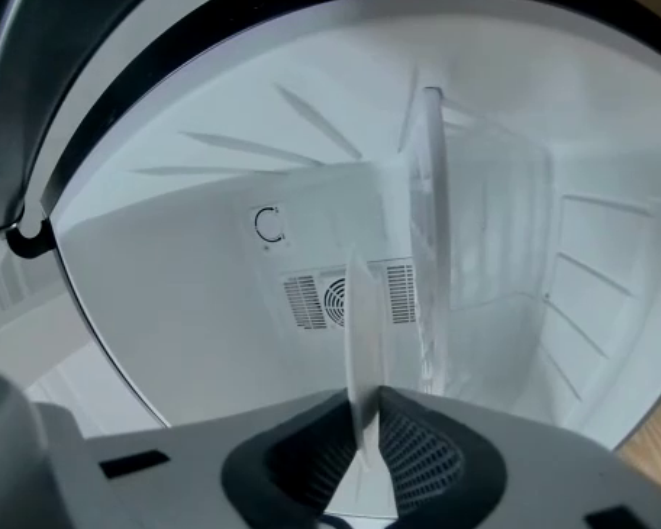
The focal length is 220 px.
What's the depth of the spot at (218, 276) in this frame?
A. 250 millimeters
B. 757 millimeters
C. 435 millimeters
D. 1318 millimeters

A

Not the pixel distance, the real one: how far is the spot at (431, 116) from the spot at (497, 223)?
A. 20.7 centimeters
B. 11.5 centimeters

A

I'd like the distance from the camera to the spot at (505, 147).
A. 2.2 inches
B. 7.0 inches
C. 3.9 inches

B

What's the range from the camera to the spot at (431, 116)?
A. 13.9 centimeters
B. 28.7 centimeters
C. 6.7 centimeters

C

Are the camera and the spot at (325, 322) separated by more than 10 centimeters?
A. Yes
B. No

A

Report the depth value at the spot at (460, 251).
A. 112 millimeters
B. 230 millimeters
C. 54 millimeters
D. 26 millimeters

B

